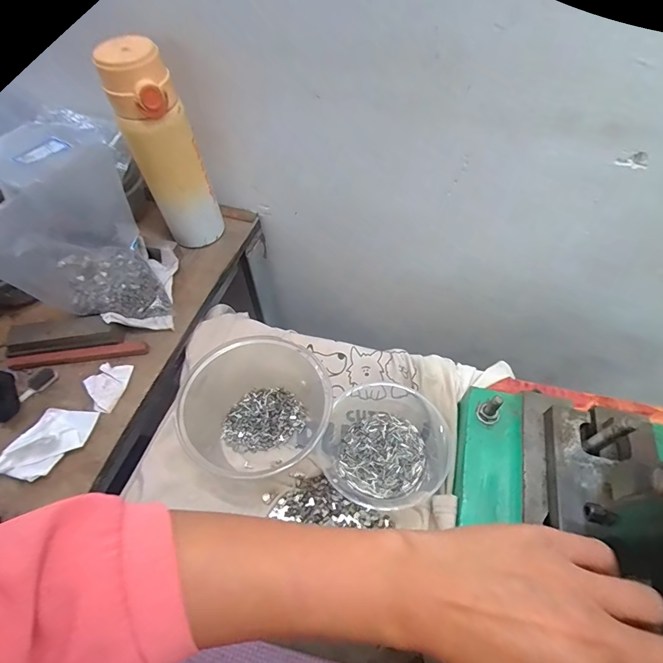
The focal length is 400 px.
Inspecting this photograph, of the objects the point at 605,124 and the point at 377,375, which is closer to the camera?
the point at 605,124

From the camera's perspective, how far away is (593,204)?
1.345 feet

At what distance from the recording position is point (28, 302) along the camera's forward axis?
48.2cm

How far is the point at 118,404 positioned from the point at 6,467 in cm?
10.4

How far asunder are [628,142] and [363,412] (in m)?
0.35

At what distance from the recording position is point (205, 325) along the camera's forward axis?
50.1 cm

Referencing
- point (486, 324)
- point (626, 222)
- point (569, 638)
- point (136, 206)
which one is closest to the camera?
point (569, 638)

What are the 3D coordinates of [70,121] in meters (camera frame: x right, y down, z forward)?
(-0.337, -0.272, 0.513)

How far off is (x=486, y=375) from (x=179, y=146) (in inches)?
16.84

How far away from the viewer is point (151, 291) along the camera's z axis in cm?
46.1

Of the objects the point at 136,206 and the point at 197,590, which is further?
the point at 136,206

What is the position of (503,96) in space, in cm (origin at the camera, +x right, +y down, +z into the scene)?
(14.9, -20.5, 34.5)

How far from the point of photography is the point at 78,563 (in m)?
0.18

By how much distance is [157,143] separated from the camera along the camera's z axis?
401 millimetres

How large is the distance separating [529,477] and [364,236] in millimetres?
387

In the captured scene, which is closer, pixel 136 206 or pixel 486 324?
pixel 136 206

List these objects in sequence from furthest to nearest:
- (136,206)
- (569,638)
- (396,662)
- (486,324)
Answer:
(486,324), (136,206), (396,662), (569,638)

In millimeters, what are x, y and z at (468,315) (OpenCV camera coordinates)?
(209, -24, 608)

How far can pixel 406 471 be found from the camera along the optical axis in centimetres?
39.1

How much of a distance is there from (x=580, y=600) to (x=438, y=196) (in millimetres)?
403

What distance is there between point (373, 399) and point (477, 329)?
26.2cm

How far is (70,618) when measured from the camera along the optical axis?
0.18m

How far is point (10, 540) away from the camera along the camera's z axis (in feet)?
0.63
